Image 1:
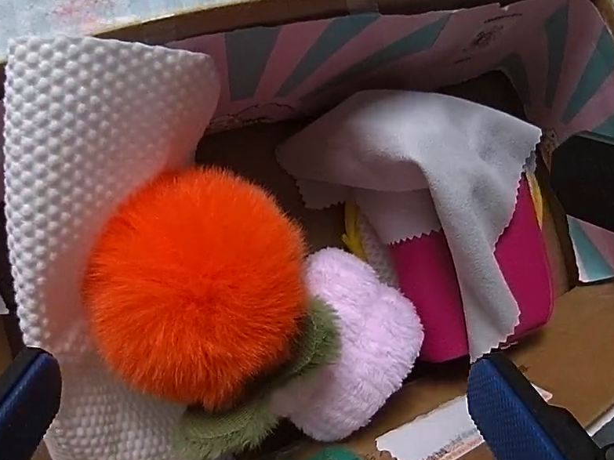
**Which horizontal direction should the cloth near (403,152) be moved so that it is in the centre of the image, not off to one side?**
Left

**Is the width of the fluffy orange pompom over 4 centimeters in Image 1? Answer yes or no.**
Yes

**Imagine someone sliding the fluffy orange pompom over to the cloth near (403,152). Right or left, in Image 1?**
Right

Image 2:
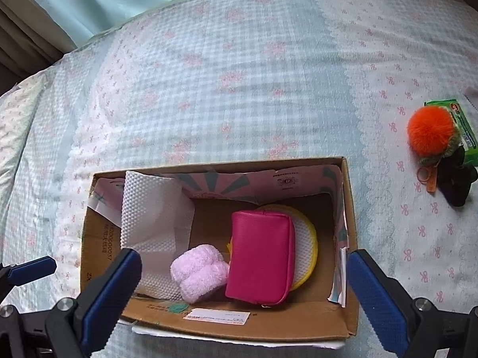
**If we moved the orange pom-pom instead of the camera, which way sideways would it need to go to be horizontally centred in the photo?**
Left

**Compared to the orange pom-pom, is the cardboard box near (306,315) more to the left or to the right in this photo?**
Left

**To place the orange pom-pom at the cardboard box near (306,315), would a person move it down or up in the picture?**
Down

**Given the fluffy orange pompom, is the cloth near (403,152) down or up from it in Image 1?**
Up

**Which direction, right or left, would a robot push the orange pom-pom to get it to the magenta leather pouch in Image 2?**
Left

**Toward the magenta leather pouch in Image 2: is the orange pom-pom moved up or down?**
Down

